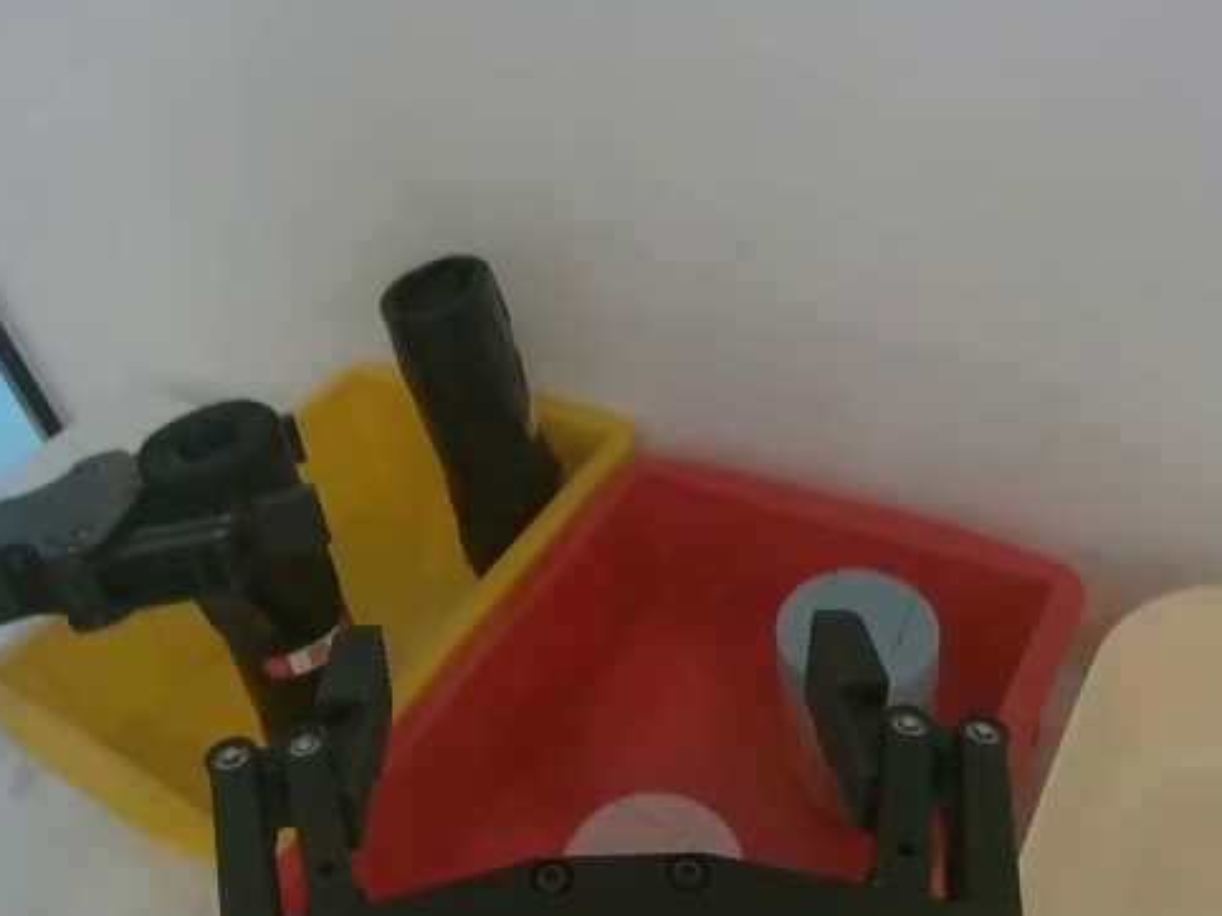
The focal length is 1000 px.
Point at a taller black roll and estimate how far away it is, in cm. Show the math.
Pixel: (444, 309)
Edges: (426, 427), (526, 392)
Span in the image = √((526 - 426)² + (427 - 392)²) = 106 px
Real span ≈ 4.2 cm
Depth = focal length · real span / span in the image = 1000 · 4.2 / 106 = 39.6 cm
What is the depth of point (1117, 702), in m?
0.308
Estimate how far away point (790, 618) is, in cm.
32.0
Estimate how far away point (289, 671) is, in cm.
35.6
